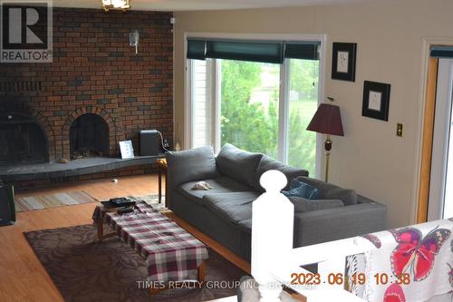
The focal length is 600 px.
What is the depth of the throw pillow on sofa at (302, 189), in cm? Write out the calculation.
Endpoints: (282, 191), (318, 195)
Real span: about 33.0 cm
Span in pixels = sqrt((318 - 282)^2 + (195 - 191)^2) = 36 px
Distance from the camera = focal length * real span / span in pixels = 600 * 33.0 / 36 = 550.0 cm
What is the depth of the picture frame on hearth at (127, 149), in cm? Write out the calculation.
Endpoints: (125, 140), (127, 158)
Real span: about 26.4 cm
Span in pixels = sqrt((127 - 125)^2 + (158 - 140)^2) = 18 px
Distance from the camera = focal length * real span / span in pixels = 600 * 26.4 / 18 = 880.0 cm
